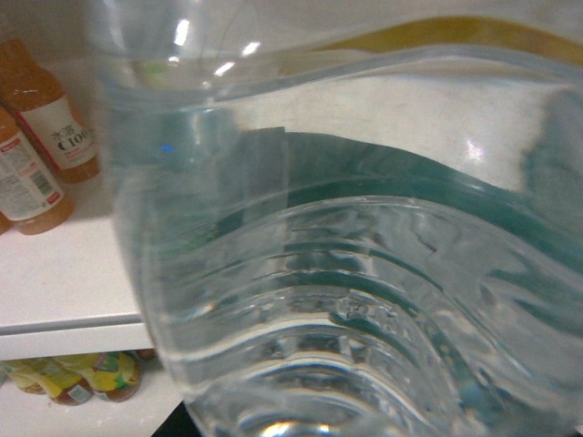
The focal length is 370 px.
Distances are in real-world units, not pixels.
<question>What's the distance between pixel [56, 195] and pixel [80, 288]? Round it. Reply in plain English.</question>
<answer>About 14 centimeters apart.</answer>
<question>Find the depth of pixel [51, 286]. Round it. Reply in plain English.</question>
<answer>Estimated at 35 centimeters.</answer>
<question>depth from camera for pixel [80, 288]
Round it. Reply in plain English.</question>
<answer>That's 34 centimeters.</answer>
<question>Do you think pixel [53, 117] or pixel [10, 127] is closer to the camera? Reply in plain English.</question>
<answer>That would be pixel [10, 127].</answer>
